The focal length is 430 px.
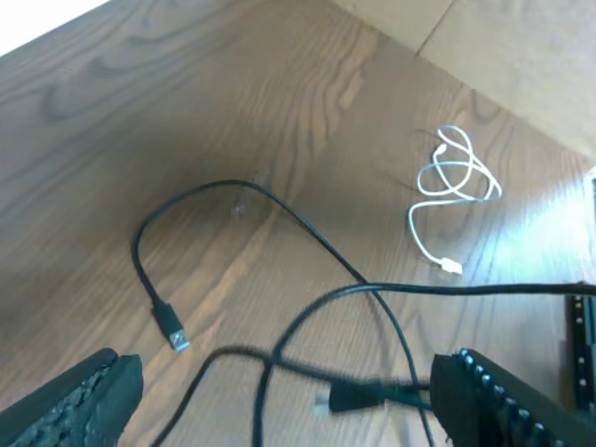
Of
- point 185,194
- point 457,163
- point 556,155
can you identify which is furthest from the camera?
point 556,155

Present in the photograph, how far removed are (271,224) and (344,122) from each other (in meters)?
0.227

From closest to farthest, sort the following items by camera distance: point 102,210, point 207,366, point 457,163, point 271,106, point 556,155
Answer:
point 207,366
point 102,210
point 271,106
point 457,163
point 556,155

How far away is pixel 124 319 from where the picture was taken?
0.353m

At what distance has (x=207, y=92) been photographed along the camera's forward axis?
0.543 metres

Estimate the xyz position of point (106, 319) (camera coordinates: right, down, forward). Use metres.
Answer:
(-0.156, 0.078, 0.348)

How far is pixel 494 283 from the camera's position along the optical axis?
1.789 ft

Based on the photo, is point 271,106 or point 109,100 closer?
point 109,100

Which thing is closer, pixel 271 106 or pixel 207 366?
pixel 207 366

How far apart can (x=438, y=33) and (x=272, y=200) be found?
0.521 m

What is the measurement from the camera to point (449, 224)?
0.574 meters

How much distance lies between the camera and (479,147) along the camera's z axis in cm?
71.0

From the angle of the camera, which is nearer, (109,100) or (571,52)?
(109,100)

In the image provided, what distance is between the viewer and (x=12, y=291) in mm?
333

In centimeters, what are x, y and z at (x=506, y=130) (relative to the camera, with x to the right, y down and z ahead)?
(37.2, -16.6, 77.6)

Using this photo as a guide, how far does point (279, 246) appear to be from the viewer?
1.487 ft

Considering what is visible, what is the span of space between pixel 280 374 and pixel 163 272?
0.139 meters

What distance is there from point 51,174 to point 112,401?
0.379 meters

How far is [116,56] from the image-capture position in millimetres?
518

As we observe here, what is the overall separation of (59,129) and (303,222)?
27.1cm

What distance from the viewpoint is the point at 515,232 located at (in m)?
0.620

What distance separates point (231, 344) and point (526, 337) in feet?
1.171

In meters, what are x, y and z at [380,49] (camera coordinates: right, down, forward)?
(0.146, -0.310, 0.770)
